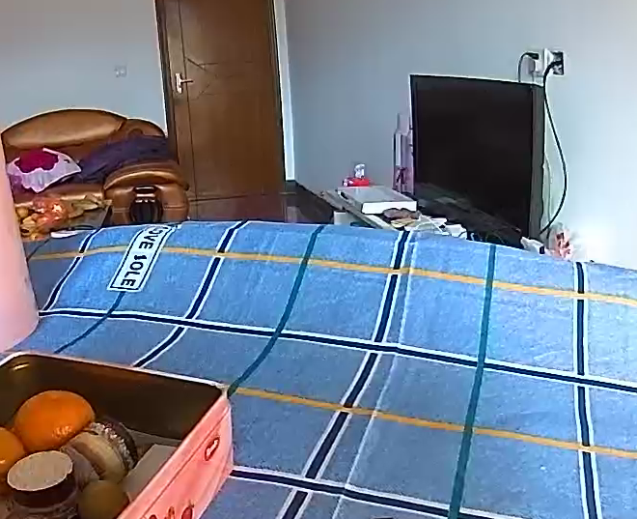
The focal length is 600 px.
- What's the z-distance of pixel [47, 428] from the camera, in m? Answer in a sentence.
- Relative to the camera, pixel [47, 428] sits at a depth of 0.282 m.
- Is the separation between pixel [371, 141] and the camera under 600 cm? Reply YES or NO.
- YES
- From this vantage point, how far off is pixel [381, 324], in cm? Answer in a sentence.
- Looking through the camera, pixel [381, 324] is about 45.0 cm away.
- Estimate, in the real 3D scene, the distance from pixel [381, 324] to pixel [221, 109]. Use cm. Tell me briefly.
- Straight-line distance, pixel [381, 324] to pixel [221, 109]: 422.6 cm.
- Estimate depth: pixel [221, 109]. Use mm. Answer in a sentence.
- Pixel [221, 109] lies at roughly 4431 mm from the camera.
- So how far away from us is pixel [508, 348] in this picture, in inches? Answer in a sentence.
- Along the camera's viewing axis, pixel [508, 348] is 16.7 in out.
